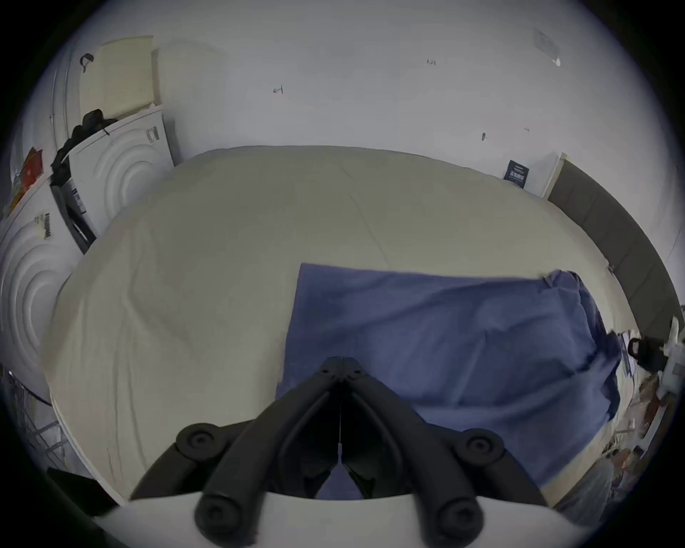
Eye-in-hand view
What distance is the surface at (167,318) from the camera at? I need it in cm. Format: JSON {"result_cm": 19.7}
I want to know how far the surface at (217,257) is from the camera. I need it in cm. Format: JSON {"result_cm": 27.1}
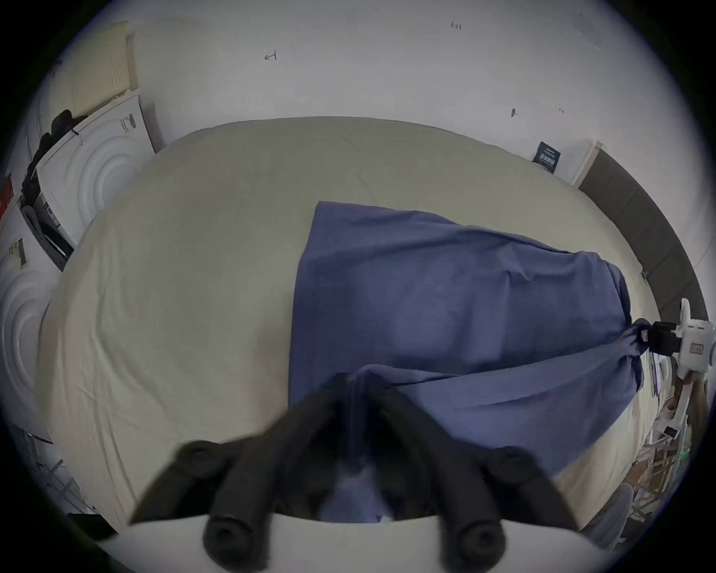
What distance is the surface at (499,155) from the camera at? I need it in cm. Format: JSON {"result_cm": 54.7}
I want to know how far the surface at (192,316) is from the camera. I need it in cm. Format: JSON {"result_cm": 16.4}
